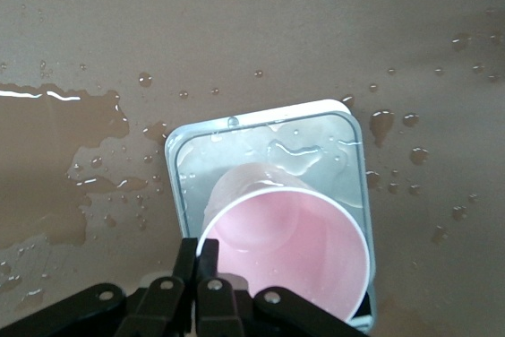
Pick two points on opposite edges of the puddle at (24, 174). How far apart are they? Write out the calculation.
Actual span ≈ 12.8 cm
Edge pixels: (17, 242), (35, 88)
Span in pixels = √((35 - 17)² + (242 - 88)²) = 155 px
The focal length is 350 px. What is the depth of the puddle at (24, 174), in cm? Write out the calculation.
Depth = focal length · actual span / span in pixels = 350 · 12.8 / 155 = 28.9 cm
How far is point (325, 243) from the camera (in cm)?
18.7
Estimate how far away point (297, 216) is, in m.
0.23
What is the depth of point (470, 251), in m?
0.31
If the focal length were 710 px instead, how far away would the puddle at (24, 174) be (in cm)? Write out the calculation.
Depth = focal length · actual span / span in pixels = 710 · 12.8 / 155 = 58.6 cm
